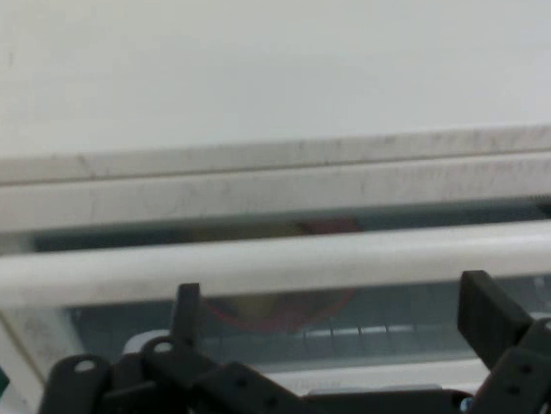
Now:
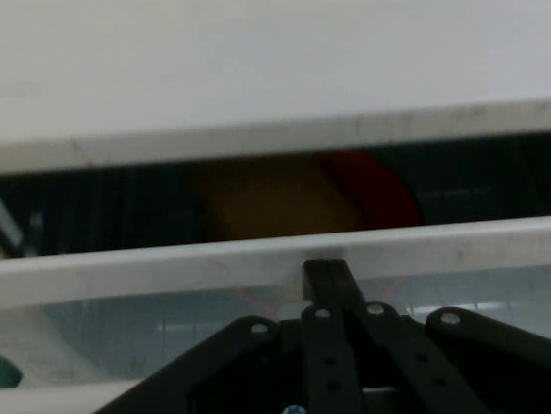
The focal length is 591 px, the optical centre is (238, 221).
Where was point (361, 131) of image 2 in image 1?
[303, 154]
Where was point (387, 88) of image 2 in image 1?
[323, 122]
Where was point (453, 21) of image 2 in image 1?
[374, 74]
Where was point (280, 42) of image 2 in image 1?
[243, 86]
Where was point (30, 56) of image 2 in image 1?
[45, 92]
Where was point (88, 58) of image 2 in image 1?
[91, 95]
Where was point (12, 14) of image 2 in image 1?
[28, 59]
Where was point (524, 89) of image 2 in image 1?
[423, 125]
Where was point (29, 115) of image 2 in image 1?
[45, 136]
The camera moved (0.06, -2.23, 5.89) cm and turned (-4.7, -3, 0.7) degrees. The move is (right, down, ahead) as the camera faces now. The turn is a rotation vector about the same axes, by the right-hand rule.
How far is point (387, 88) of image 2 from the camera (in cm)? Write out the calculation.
In image 1: (323, 122)
Lens distortion: small
Corrected for the turn = (323, 122) rotated by (4.7, 3, -0.7) degrees = (355, 69)
Parallax in x = 355 - 387 = -32 px
Pixels from centre = 355 - 238 = 117 px
Depth = (focal length · move right - pixels from centre · move ahead) / parallax = (591 · 0.06 - 117 · 5.89) / (-32) = (35.46 - 689.13) / (-32) = -653.67 / (-32) = 20.4 cm
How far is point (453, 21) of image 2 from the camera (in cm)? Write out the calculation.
In image 1: (374, 74)
Lens distortion: small
Corrected for the turn = (374, 74) rotated by (4.7, 3, -0.7) degrees = (409, 17)
Parallax in x = 409 - 453 = -44 px
Pixels from centre = 409 - 238 = 171 px
Depth = (focal length · move right - pixels from centre · move ahead) / parallax = (591 · 0.06 - 171 · 5.89) / (-44) = (35.46 - 1007.19) / (-44) = -971.73 / (-44) = 22.1 cm
